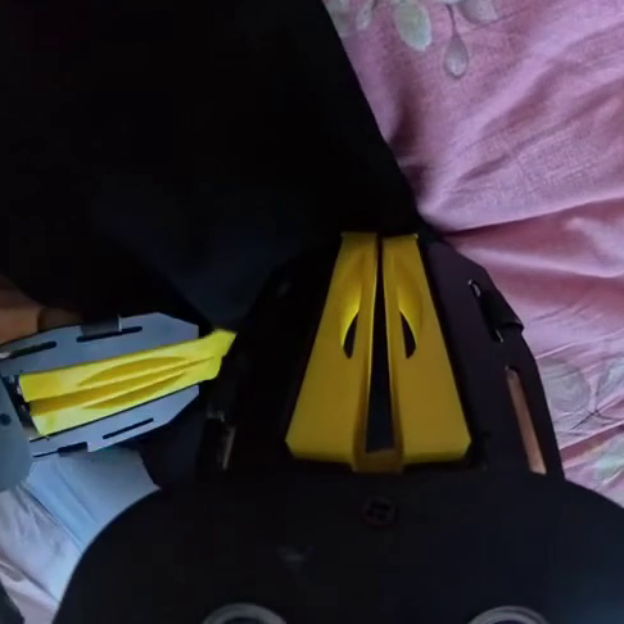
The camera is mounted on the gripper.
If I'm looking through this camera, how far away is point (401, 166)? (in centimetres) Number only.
13.8
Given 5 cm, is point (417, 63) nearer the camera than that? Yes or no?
No
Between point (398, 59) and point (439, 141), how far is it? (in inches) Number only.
1.5
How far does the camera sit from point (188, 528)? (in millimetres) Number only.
52
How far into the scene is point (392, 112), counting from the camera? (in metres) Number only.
0.126
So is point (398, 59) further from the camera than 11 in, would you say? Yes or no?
No
